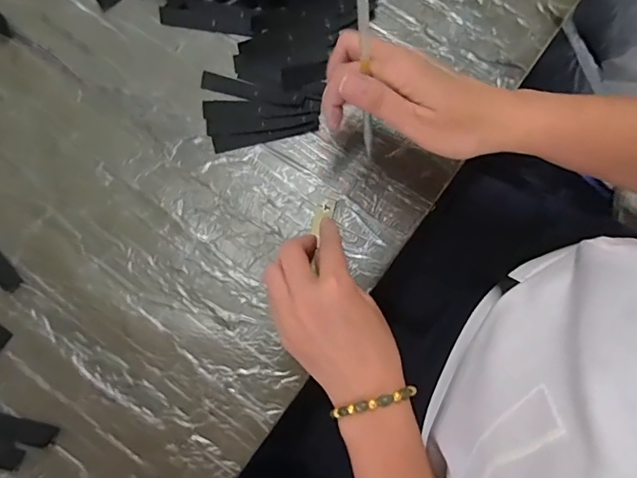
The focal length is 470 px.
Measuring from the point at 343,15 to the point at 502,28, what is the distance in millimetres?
143

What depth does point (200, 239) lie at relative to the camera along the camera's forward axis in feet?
1.272

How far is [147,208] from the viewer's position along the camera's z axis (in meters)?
0.391

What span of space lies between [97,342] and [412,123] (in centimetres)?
28.9

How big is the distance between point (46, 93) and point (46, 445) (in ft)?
0.940

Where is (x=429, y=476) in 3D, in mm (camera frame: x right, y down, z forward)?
(73, 155, 310)

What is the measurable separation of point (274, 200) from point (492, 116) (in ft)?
0.594

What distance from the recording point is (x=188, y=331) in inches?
14.61

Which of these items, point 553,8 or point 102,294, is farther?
point 553,8

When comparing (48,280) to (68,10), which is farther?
(68,10)

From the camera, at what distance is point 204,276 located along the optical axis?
1.252 feet

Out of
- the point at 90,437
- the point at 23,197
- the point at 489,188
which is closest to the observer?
the point at 90,437

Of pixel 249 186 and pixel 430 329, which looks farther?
pixel 430 329

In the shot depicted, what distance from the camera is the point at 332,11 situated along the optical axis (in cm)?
42.0

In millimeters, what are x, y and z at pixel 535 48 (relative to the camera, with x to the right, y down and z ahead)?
(193, -170, 422)

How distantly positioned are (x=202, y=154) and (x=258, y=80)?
3.24 inches

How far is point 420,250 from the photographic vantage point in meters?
0.493

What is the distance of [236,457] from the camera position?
0.353 metres

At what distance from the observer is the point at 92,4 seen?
16.70 inches

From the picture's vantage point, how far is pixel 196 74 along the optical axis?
41.3cm

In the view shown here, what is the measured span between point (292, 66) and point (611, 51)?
572 millimetres

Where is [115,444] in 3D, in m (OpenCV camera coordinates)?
(-0.152, 0.154, 0.353)

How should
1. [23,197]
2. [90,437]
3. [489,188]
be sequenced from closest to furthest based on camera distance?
[90,437] < [23,197] < [489,188]
